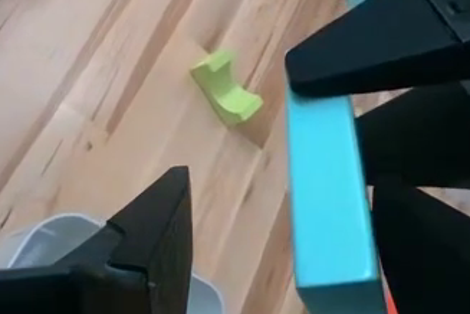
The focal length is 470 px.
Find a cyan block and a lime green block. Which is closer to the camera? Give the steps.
Cyan block: at (337, 262), depth ≈ 8.1 cm
Lime green block: at (235, 102), depth ≈ 41.6 cm
Depths: 8.1 < 41.6
Answer: cyan block
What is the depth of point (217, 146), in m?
0.42
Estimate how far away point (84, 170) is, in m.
0.34
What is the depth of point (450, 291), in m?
0.07
